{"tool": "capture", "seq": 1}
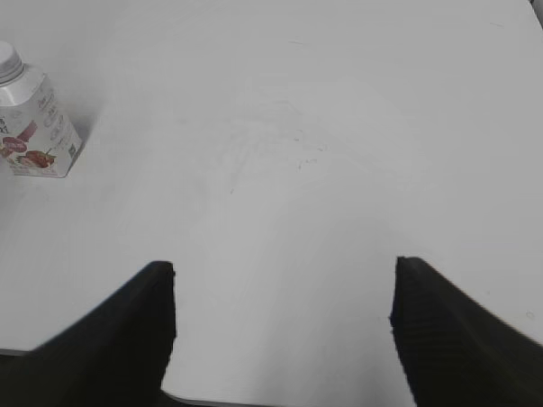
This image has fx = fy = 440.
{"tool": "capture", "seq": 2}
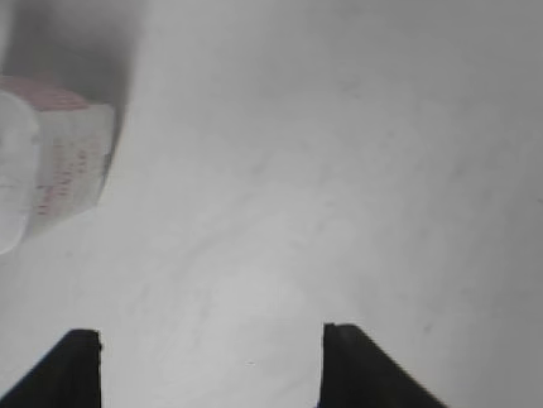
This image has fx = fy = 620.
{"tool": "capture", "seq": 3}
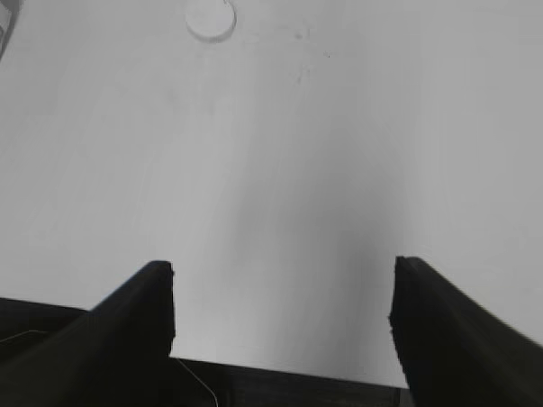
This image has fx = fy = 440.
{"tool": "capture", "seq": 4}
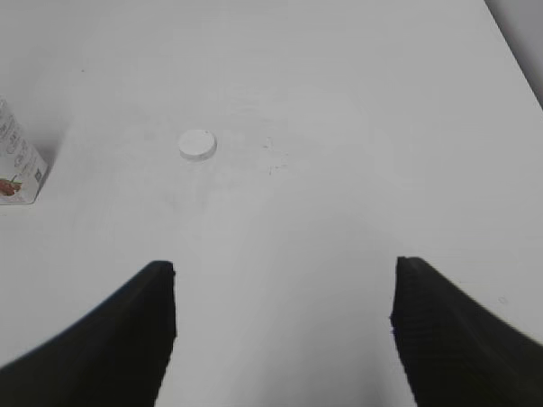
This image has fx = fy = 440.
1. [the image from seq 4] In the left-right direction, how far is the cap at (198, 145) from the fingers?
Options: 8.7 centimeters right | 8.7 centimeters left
8.7 centimeters left
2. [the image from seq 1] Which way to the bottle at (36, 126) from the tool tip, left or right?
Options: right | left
left
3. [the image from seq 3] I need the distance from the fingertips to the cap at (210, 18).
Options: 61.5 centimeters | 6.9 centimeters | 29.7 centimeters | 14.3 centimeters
29.7 centimeters
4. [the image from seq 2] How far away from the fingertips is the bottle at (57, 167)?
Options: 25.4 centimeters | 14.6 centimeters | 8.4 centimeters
14.6 centimeters
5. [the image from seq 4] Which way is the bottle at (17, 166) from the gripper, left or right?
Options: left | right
left
